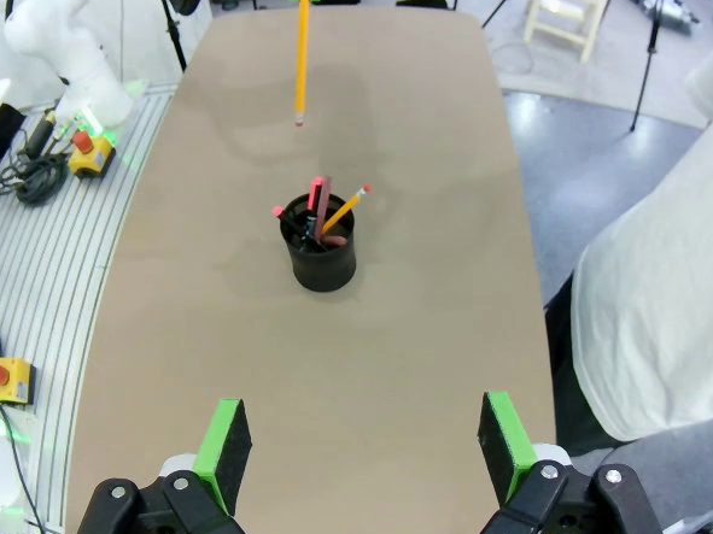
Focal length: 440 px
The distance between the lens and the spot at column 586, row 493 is 8.4 centimeters.
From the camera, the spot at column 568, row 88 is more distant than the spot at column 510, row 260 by 158.7 centimeters.
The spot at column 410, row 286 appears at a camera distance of 55.0 centimeters.
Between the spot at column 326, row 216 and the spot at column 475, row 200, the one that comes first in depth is the spot at column 326, row 216.
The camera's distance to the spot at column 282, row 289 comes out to 55.0 centimeters.
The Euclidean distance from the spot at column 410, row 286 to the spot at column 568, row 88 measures 222.7 centimeters.
